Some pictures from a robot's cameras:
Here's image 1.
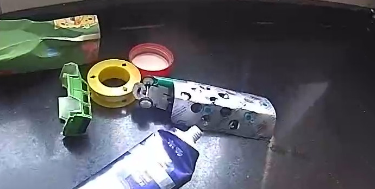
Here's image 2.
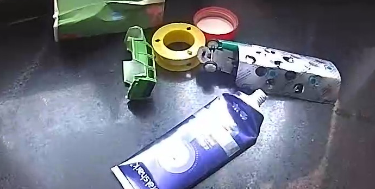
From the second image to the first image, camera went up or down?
up
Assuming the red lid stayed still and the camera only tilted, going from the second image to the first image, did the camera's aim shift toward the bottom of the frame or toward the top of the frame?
toward the top of the frame
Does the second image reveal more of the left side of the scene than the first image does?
yes
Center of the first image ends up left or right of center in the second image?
right
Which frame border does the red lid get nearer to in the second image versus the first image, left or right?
right
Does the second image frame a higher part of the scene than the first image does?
no
